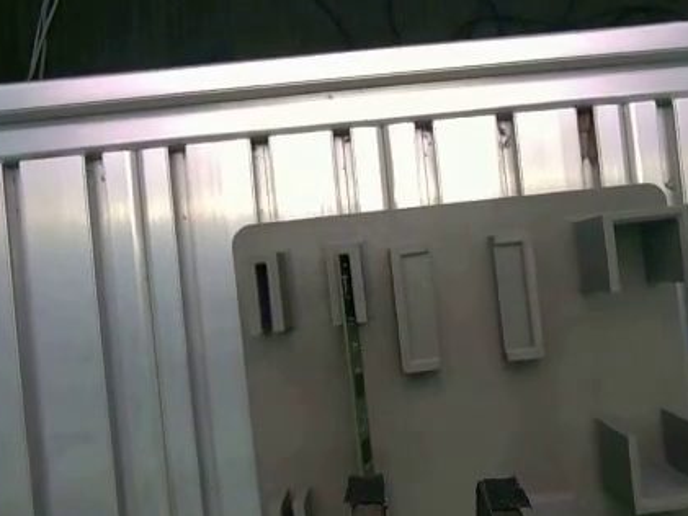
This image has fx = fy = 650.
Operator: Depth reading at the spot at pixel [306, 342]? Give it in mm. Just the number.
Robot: 304
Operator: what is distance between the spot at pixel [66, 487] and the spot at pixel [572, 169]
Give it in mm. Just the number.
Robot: 288
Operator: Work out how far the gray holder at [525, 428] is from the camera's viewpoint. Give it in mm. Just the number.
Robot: 297
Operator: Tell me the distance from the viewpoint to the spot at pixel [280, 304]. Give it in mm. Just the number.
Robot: 283
